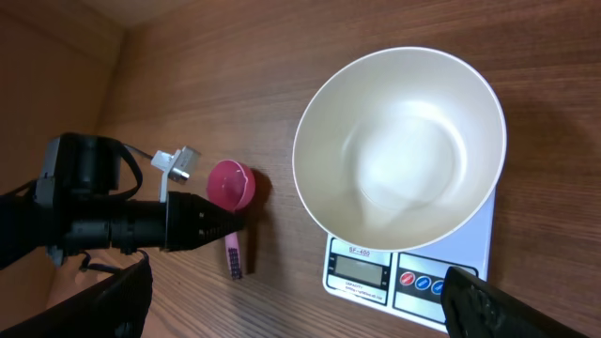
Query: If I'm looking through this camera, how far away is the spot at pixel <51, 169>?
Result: Approx. 307 millimeters
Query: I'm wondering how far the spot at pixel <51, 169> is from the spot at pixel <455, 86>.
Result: Approx. 389 millimeters
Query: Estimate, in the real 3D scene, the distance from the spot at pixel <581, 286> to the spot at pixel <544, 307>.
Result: Approx. 31 millimeters
